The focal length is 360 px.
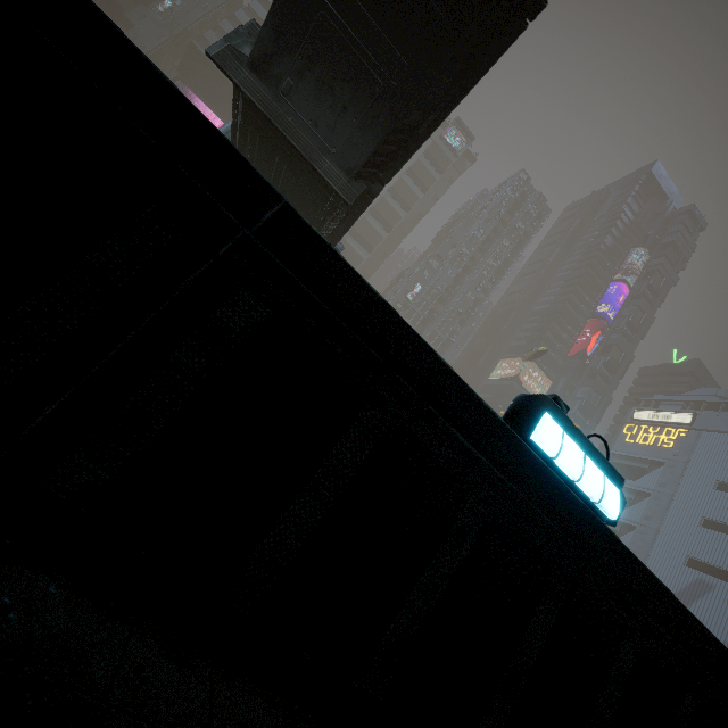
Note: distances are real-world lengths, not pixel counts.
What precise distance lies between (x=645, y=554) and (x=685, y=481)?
12.9 m

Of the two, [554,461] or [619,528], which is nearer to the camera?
[554,461]

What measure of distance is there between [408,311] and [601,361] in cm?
4530

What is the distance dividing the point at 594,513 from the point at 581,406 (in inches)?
3263

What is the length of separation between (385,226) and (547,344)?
43602 mm

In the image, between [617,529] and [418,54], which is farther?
[617,529]

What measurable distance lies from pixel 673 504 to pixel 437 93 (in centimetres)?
6880

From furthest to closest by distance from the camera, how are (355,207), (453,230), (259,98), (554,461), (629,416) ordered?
(453,230)
(629,416)
(355,207)
(259,98)
(554,461)

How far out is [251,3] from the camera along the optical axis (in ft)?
171

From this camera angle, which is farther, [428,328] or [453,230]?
[453,230]

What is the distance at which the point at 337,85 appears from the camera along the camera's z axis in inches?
396

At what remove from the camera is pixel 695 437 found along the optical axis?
58438mm

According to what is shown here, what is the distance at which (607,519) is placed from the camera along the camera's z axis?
2928mm

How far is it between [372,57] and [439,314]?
62.3 metres

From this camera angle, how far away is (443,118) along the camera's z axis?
992 centimetres

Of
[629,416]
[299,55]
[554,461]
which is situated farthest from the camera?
[629,416]

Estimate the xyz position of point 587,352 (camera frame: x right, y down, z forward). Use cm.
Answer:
(4905, -262, 7988)

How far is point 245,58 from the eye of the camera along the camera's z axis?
1050cm

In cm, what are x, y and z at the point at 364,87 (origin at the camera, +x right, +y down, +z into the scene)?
(2, -751, 988)

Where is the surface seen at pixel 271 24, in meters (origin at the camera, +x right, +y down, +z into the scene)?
(-2.47, -9.03, 9.68)

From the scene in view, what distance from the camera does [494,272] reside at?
242ft

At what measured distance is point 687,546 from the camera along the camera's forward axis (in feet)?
163

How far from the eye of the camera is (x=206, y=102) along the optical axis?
2050 inches
